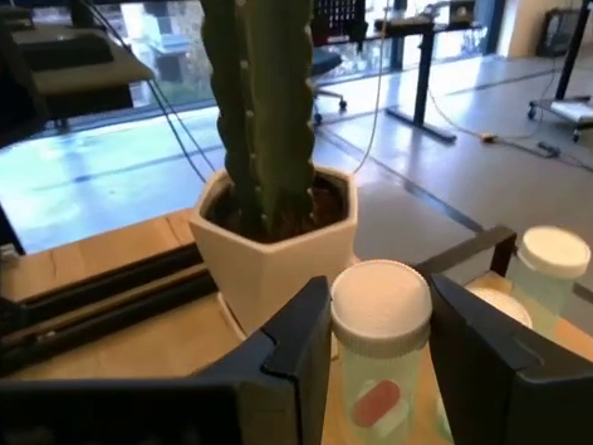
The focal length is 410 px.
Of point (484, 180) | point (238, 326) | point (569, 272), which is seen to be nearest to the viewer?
point (569, 272)

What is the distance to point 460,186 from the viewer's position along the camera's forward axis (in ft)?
7.414

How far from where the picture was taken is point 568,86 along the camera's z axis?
3.286 meters

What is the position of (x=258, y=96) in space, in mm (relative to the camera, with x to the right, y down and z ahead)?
(-22, -74, 243)

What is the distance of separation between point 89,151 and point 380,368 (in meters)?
3.092

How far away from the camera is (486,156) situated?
8.395 feet

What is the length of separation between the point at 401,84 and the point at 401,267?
3.889 m

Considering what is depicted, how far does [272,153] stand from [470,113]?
3.305 metres

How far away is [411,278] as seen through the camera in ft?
0.328

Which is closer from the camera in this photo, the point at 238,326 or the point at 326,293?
the point at 326,293

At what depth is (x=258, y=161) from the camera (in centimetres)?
27.6

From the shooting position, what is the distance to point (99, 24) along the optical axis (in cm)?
100.1

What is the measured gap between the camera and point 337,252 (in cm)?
30.8

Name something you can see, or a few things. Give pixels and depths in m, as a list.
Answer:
- white cap (378, 335): 0.088 m

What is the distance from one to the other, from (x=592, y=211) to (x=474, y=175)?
659 millimetres

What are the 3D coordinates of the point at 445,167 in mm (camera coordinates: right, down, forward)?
(933, -343, 2457)

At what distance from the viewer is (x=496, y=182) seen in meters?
2.277

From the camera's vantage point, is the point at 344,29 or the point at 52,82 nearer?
the point at 52,82
